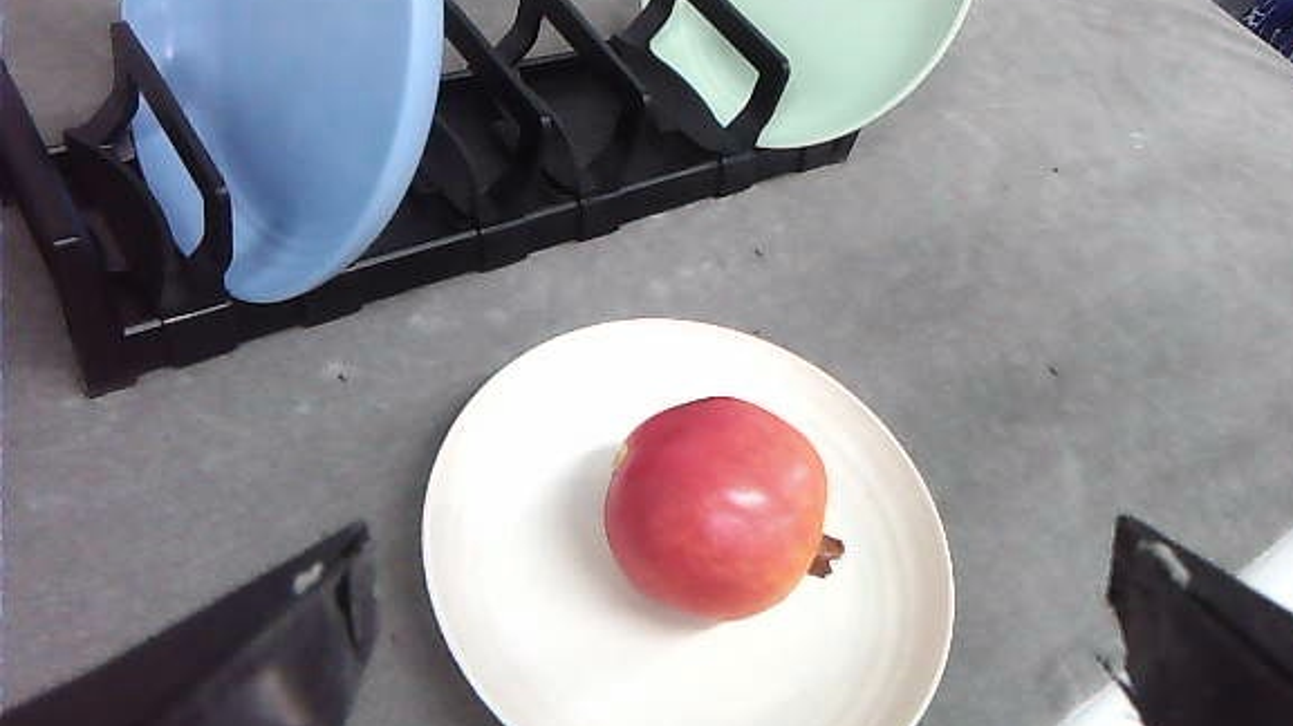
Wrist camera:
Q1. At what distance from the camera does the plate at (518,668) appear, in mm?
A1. Estimated at 349 millimeters.

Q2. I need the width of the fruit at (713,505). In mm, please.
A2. 83 millimeters

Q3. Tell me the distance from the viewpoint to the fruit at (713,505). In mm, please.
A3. Its depth is about 343 millimeters.

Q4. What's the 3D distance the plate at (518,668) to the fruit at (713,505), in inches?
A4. Somewhere around 3.5 inches.

